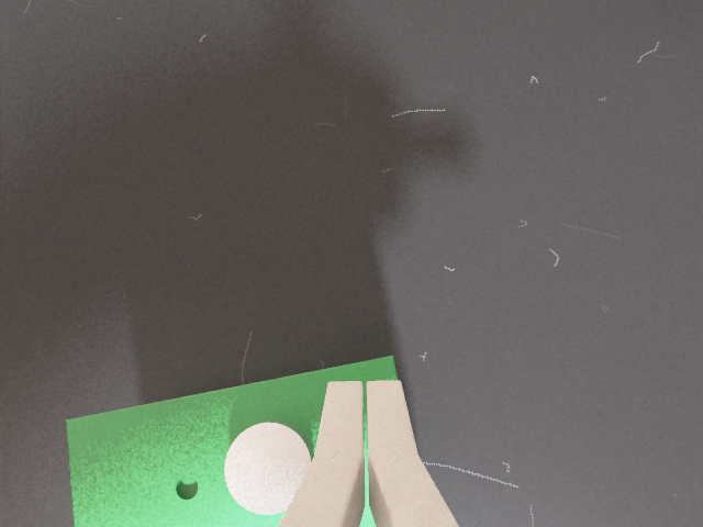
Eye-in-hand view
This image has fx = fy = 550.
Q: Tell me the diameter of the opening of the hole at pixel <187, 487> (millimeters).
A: 6 mm.
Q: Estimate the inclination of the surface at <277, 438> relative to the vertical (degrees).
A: 90°.
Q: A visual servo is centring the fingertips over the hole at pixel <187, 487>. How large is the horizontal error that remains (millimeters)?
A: 56 mm.
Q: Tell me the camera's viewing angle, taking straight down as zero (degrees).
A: 13°.
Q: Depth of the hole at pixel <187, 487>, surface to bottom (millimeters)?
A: 3 mm.
